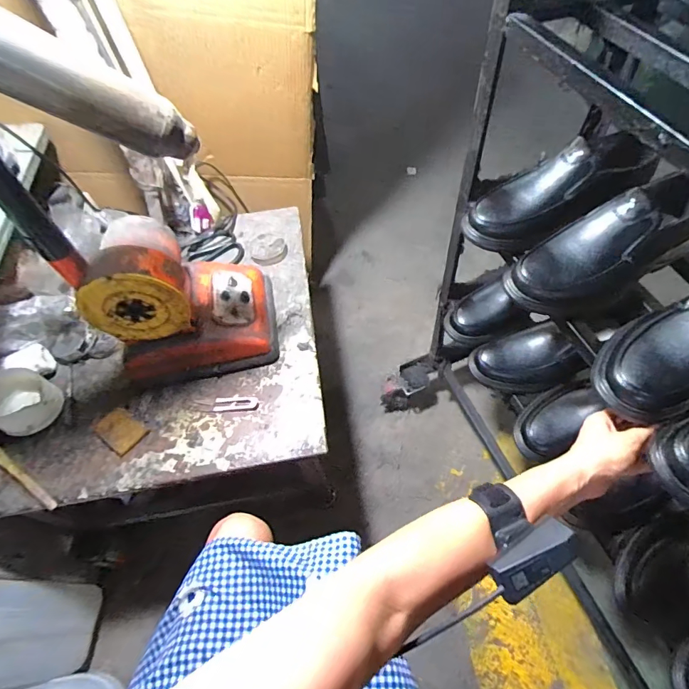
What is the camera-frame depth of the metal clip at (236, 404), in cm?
67.5
